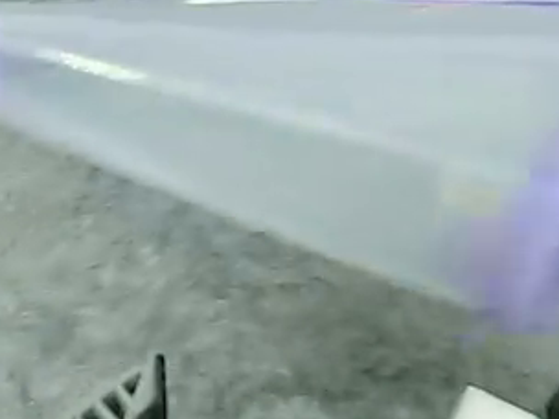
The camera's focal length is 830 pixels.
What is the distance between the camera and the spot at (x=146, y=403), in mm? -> 106 mm
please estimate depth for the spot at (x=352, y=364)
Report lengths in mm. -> 263 mm
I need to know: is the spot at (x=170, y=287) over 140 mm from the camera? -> yes
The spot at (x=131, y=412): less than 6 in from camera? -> yes
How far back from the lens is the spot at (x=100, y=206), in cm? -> 28.8 cm
